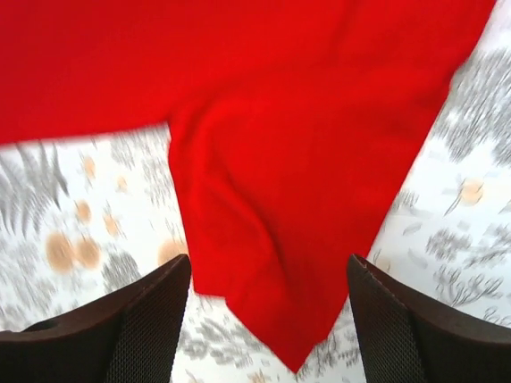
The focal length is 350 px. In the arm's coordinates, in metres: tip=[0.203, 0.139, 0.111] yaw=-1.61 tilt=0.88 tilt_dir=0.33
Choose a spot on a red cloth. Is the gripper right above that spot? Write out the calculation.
Red cloth: at (301, 104)
Going straight down, the gripper lands at: (325, 237)
Gap right in the image ≈ -0.015 m
Gap up in the image ≈ 0.087 m
Image right, in the arm's axes = (cos(yaw), sin(yaw)) = (cos(-1.61), sin(-1.61)) = (-0.039, -0.999)
Image up, in the arm's axes = (-sin(yaw), cos(yaw)) = (0.999, -0.039)
Move = gap right · image right + gap up · image up = -0.015 · (-0.039, -0.999) + 0.087 · (0.999, -0.039) = (0.087, 0.012) m
Goal = tip + move = (0.203, 0.139) + (0.087, 0.012) = (0.290, 0.151) m
Distance to move = √(0.087² + 0.012²) = 0.088 m
Lined up (within 0.02 m)? 0.088 ≥ 0.02, so no
